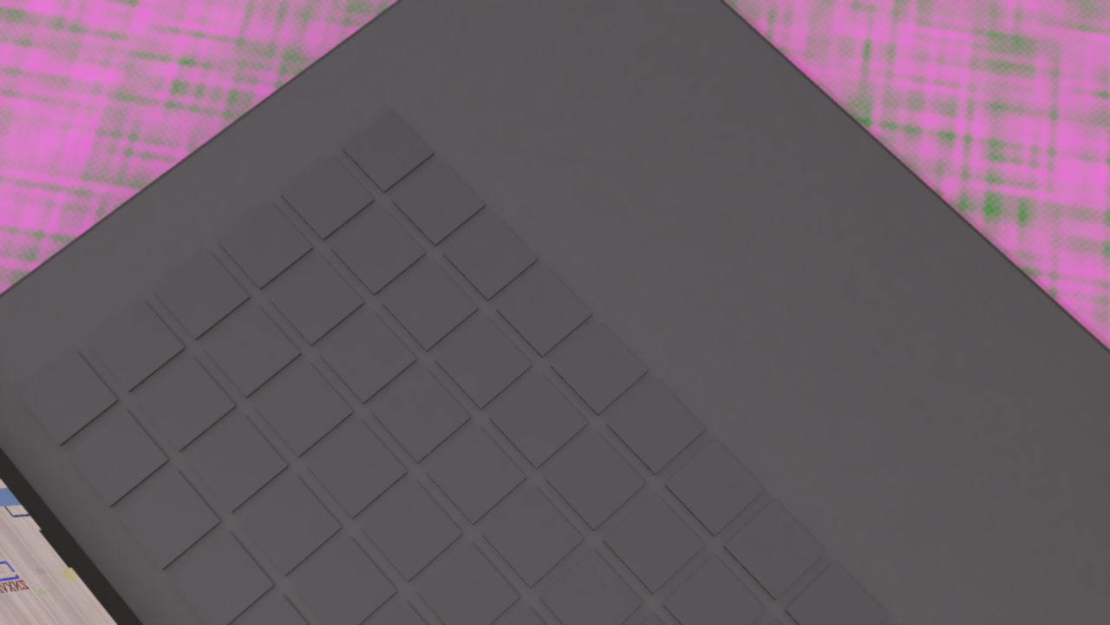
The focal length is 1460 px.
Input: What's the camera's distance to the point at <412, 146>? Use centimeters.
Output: About 35.9 centimetres
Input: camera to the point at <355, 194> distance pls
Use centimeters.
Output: About 35.4 centimetres
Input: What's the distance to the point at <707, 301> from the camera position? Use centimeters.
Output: About 34.6 centimetres
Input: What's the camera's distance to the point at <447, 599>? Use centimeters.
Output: About 31.8 centimetres
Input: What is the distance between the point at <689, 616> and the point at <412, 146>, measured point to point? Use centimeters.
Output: About 13.1 centimetres
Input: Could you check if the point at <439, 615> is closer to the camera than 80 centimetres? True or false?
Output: True
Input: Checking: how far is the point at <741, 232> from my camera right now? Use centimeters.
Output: About 35.3 centimetres
